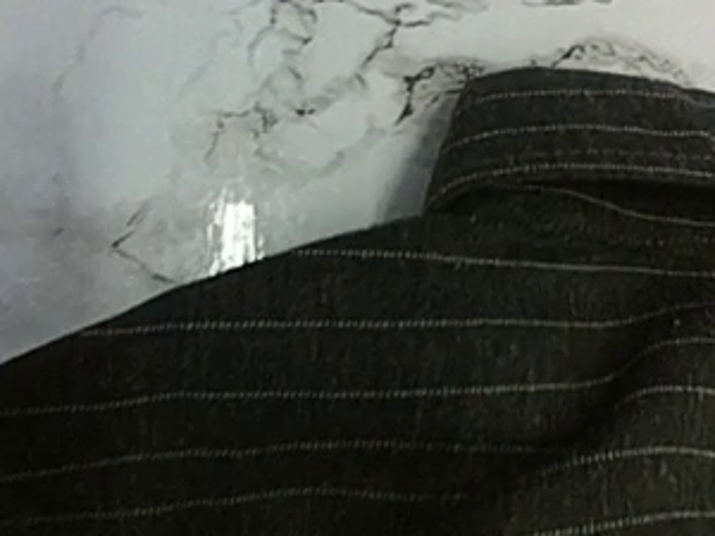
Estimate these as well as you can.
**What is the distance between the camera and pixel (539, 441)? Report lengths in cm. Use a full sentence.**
Along the camera's viewing axis, pixel (539, 441) is 13.1 cm out.

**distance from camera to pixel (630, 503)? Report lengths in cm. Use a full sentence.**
From the viewpoint of this photo, pixel (630, 503) is 12.5 cm away.

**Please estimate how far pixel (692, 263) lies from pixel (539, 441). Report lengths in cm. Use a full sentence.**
The estimated distance from pixel (539, 441) to pixel (692, 263) is 5.1 cm.

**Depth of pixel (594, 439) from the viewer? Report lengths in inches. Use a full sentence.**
Pixel (594, 439) appears at a camera distance of 5.0 in.

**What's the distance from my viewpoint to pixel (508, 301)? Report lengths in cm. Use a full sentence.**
From the viewpoint of this photo, pixel (508, 301) is 13.6 cm away.

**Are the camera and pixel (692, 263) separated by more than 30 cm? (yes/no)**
no

